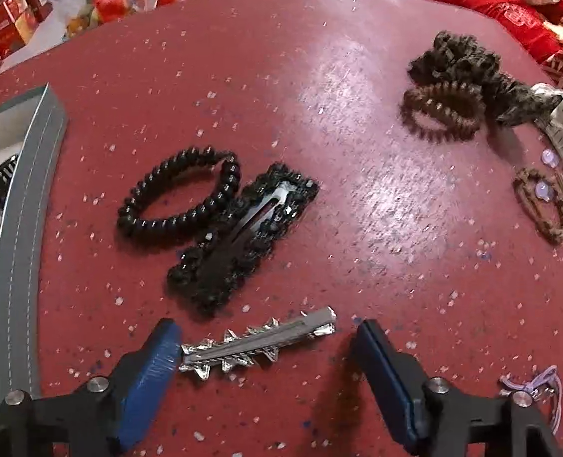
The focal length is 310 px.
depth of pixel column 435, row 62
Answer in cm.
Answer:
18.1 cm, roughly.
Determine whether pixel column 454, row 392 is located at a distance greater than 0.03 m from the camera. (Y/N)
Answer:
Y
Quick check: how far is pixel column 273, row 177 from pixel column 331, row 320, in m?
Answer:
Looks like 0.072 m.
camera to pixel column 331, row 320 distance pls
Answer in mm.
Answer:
117 mm from the camera.
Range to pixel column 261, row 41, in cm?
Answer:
Estimated at 20.9 cm.
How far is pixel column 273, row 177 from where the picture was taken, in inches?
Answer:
Its depth is about 5.8 in.
